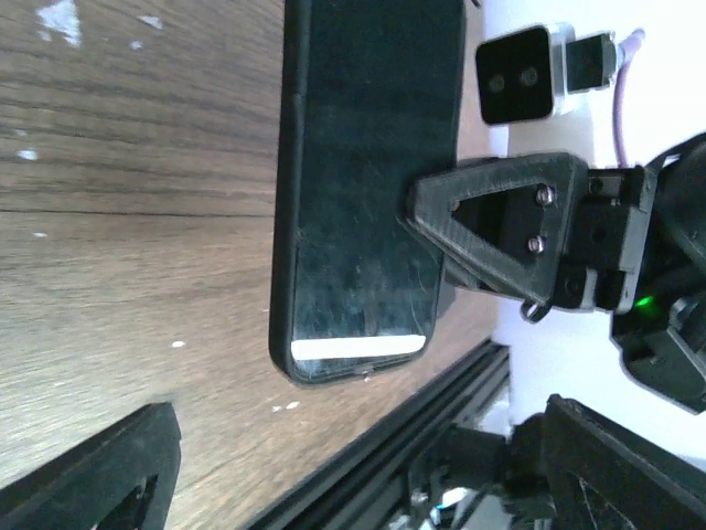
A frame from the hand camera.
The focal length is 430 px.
Operator: depth of the point at (79, 363)
Answer in m. Format: JSON
Robot: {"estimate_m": 0.176}
Operator: depth of the point at (216, 512)
Answer in m. Format: JSON
Robot: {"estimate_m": 0.231}
Operator: depth of the point at (269, 168)
Answer in m. Format: JSON
Robot: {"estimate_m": 0.270}
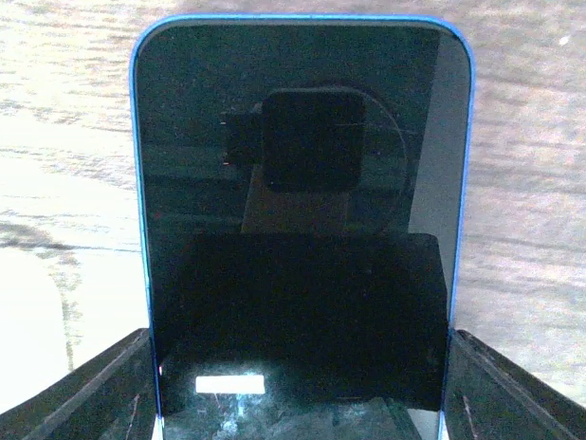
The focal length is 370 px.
Operator: depth of the point at (420, 39)
Answer in m. Format: JSON
Robot: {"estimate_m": 0.075}
Operator: depth of the point at (553, 391)
Answer in m. Format: JSON
Robot: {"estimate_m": 0.063}
Operator: depth of the point at (393, 129)
Answer in m. Format: JSON
Robot: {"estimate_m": 0.079}
